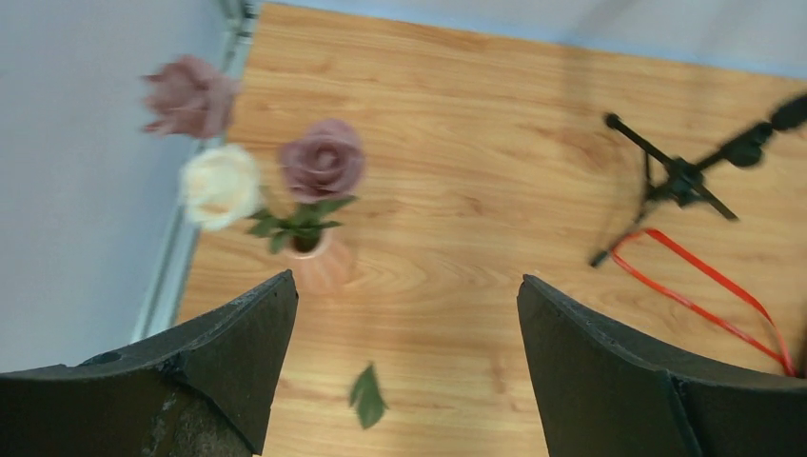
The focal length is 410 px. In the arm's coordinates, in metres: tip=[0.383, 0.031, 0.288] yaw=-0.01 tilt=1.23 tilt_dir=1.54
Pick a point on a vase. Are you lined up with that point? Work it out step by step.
Vase: at (321, 267)
Where the gripper would land, going straight down: (393, 341)
Error right in the picture ≈ -0.059 m
Error up in the picture ≈ 0.048 m
Picture right, in the arm's axes = (cos(yaw), sin(yaw)) = (cos(-0.01), sin(-0.01)) = (1.000, -0.010)
Picture up, in the arm's axes = (-sin(yaw), cos(yaw)) = (0.010, 1.000)
Move = error right × picture right + error up × picture up = -0.059 × (1.000, -0.010) + 0.048 × (0.010, 1.000) = (-0.059, 0.049) m
New position = tip + move = (0.383, 0.031) + (-0.059, 0.049) = (0.324, 0.080) m
Length of the move = √((-0.059)² + 0.049²) = 0.077 m
Lined up (within 0.02 m)? 0.077 ≥ 0.02, so no
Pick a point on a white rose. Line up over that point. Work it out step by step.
White rose: at (220, 176)
Where the gripper would land, going straight down: (393, 341)
Error right in the picture ≈ -0.098 m
Error up in the picture ≈ 0.067 m
Picture right, in the arm's axes = (cos(yaw), sin(yaw)) = (cos(-0.01), sin(-0.01)) = (1.000, -0.010)
Picture up, in the arm's axes = (-sin(yaw), cos(yaw)) = (0.010, 1.000)
Move = error right × picture right + error up × picture up = -0.098 × (1.000, -0.010) + 0.067 × (0.010, 1.000) = (-0.097, 0.068) m
New position = tip + move = (0.383, 0.031) + (-0.097, 0.068) = (0.286, 0.099) m
Length of the move = √((-0.097)² + 0.068²) = 0.118 m
Already lined up (within 0.02 m)? 0.118 ≥ 0.02, so no
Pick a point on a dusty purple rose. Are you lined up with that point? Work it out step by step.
Dusty purple rose: at (324, 157)
Where the gripper would land, going straight down: (393, 341)
Error right in the picture ≈ -0.044 m
Error up in the picture ≈ 0.081 m
Picture right, in the arm's axes = (cos(yaw), sin(yaw)) = (cos(-0.01), sin(-0.01)) = (1.000, -0.010)
Picture up, in the arm's axes = (-sin(yaw), cos(yaw)) = (0.010, 1.000)
Move = error right × picture right + error up × picture up = -0.044 × (1.000, -0.010) + 0.081 × (0.010, 1.000) = (-0.043, 0.081) m
New position = tip + move = (0.383, 0.031) + (-0.043, 0.081) = (0.340, 0.112) m
Length of the move = √((-0.043)² + 0.081²) = 0.092 m
Lined up (within 0.02 m)? 0.092 ≥ 0.02, so no
